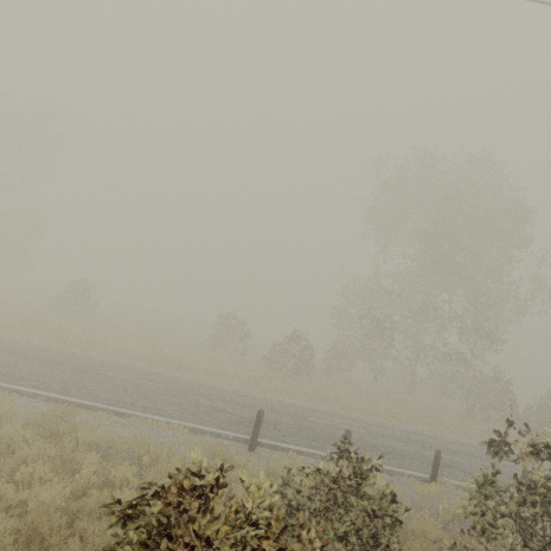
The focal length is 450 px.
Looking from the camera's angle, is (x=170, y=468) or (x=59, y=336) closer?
(x=170, y=468)

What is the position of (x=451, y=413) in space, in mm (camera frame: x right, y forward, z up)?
(11603, 28316, -9041)

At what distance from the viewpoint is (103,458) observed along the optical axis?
9.49 metres

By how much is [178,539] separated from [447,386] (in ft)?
89.9

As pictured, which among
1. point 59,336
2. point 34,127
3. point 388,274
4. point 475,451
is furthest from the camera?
point 34,127

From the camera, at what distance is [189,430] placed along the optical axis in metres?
12.4

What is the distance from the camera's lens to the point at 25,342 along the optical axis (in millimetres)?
18717

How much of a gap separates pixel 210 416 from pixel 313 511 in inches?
315

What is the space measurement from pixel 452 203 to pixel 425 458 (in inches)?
686

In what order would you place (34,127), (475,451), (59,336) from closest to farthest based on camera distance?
1. (475,451)
2. (59,336)
3. (34,127)

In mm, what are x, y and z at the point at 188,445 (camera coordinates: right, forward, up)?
(-1993, 11066, -4057)

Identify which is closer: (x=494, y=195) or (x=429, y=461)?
(x=429, y=461)

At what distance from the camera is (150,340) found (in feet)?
92.7

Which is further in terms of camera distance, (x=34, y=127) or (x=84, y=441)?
(x=34, y=127)

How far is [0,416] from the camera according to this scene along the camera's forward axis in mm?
9805

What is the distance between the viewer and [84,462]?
8.71 meters

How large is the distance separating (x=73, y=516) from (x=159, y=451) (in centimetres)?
221

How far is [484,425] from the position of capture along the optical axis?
25.0 m

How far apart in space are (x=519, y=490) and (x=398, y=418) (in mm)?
16739

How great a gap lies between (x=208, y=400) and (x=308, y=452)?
4.46 meters

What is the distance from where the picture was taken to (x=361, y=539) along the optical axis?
6.20 meters
